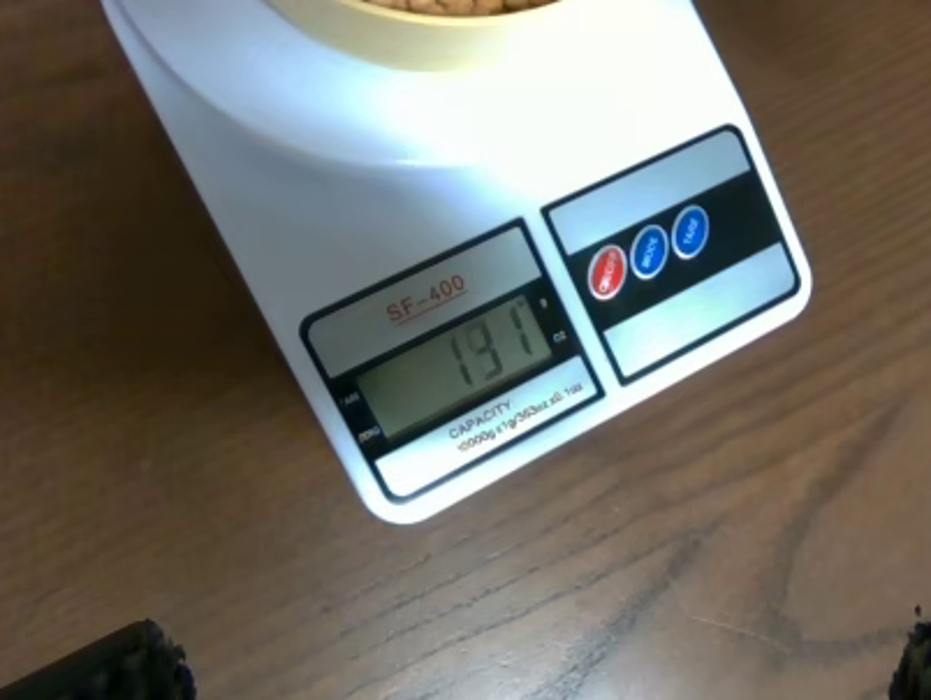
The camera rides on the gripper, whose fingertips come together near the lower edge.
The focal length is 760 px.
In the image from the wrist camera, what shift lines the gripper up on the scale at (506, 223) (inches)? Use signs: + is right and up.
(-0.5, 1.1)
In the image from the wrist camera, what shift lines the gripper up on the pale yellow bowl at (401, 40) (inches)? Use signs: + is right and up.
(-1.2, 2.9)
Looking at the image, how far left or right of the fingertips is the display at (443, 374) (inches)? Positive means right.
-1.1
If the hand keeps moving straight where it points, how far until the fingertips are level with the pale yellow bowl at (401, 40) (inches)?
4.0
